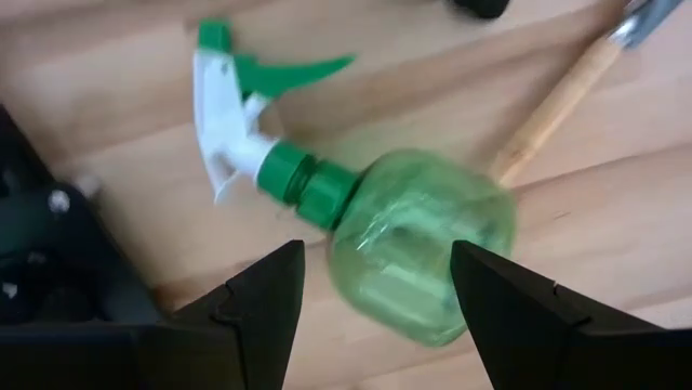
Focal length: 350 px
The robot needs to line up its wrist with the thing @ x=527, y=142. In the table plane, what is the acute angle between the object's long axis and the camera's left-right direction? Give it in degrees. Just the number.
52
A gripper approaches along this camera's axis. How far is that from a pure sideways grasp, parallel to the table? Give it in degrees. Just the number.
65
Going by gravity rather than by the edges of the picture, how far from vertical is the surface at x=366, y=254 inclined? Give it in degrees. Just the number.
73
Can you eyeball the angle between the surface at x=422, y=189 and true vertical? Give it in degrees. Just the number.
44
